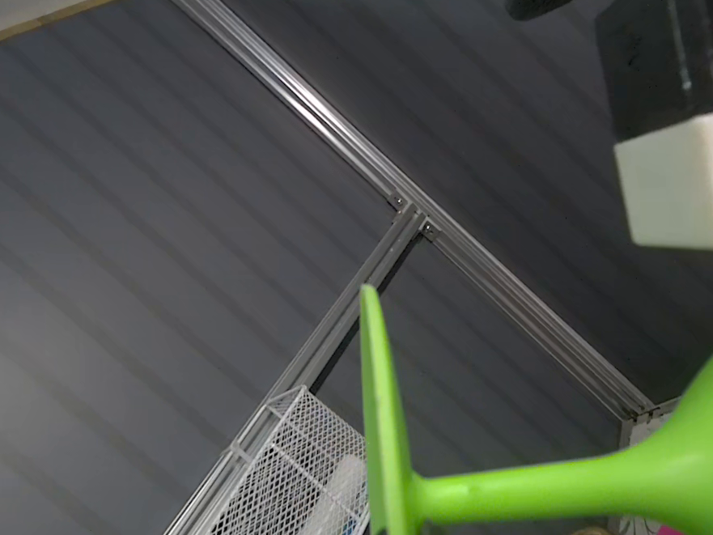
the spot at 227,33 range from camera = 0.80m.
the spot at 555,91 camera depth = 0.63m.
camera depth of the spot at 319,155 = 0.81m.
